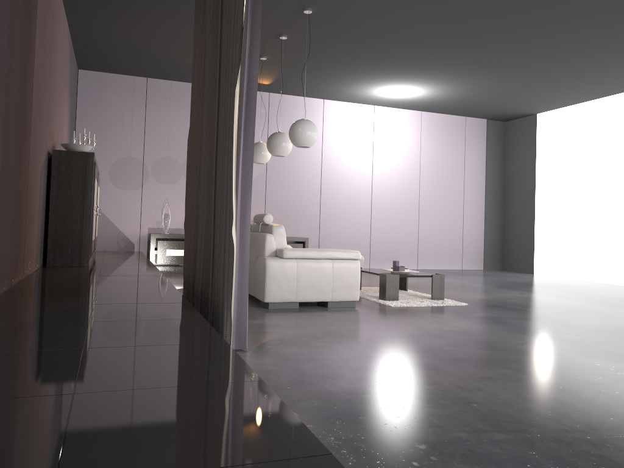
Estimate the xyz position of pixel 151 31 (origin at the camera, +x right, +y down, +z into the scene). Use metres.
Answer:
(-1.91, -2.09, 6.43)

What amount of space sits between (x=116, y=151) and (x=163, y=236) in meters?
1.52

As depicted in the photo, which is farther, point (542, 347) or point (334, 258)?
point (334, 258)

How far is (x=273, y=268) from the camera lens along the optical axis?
4.78 meters

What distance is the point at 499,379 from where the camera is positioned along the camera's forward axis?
2741 mm

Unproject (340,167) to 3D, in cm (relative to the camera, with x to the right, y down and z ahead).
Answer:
(51, -72, 964)

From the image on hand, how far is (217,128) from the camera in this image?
332 centimetres

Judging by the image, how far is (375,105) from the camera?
9906 mm

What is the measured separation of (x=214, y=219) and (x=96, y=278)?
52.3 inches

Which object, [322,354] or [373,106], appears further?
[373,106]

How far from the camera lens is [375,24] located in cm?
596

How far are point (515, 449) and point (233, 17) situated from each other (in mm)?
2475

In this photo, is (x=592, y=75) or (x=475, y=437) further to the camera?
(x=592, y=75)

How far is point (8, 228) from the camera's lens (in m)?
3.25

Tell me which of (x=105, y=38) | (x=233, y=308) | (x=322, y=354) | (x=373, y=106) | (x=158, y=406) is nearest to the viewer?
(x=158, y=406)

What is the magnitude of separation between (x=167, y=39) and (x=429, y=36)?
319cm

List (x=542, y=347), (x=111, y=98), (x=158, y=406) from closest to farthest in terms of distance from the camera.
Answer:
(x=158, y=406)
(x=542, y=347)
(x=111, y=98)

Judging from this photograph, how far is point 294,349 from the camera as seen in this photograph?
3.26 metres

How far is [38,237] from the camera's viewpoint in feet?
15.0

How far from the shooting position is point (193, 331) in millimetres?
2217

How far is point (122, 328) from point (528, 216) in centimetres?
939

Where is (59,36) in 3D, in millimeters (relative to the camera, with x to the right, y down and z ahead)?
(-2556, -1725, 5463)

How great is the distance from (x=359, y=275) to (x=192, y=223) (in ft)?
5.77
